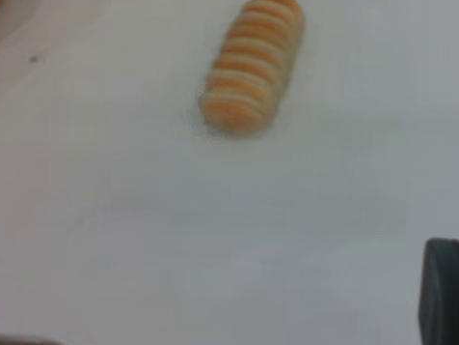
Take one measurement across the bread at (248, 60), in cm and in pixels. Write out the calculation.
True size ~ 6.5 cm
Edge pixels: (219, 48), (290, 78)
Size in pixels = sqrt((290 - 219)**2 + (78 - 48)**2) = 77 px
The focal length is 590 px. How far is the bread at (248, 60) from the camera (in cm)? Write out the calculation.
Distance = focal length * true size / size in pixels = 590 * 6.5 / 77 = 49.8 cm
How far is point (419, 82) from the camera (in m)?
0.52
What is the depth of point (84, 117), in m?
0.50
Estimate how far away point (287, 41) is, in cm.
50.1
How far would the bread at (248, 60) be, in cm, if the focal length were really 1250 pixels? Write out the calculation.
Distance = focal length * true size / size in pixels = 1250 * 6.5 / 77 = 105.5 cm
